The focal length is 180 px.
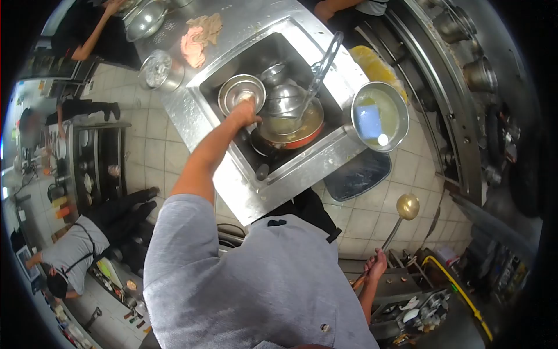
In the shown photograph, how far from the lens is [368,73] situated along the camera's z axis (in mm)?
753

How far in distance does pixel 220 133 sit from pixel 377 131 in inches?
17.47

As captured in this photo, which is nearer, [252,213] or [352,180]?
[252,213]

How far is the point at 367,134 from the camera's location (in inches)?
18.33

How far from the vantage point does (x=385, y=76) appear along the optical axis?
2.311ft

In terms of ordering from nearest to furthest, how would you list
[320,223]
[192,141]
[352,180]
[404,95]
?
1. [192,141]
2. [320,223]
3. [404,95]
4. [352,180]

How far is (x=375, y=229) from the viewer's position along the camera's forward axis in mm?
1543

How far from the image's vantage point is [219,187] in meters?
0.599

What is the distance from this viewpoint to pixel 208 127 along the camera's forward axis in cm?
56.4

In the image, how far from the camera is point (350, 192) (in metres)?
0.947

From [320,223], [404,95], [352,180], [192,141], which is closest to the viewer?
[192,141]

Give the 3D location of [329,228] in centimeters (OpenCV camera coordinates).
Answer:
(21.4, 21.4, 66.0)

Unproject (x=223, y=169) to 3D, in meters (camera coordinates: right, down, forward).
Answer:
(-0.176, -0.015, 0.589)

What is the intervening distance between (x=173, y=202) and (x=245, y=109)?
40.6cm

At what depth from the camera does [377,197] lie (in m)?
1.440

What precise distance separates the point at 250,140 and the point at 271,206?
0.317 m

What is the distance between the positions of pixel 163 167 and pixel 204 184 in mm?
1582

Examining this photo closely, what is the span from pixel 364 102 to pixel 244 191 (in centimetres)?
47.9

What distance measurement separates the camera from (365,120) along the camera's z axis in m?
0.460

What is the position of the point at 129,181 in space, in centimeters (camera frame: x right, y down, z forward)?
(-173.0, 9.2, 160.6)

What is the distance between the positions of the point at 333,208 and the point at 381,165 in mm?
649

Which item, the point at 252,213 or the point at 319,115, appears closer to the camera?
the point at 252,213

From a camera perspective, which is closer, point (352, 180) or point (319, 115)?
point (319, 115)
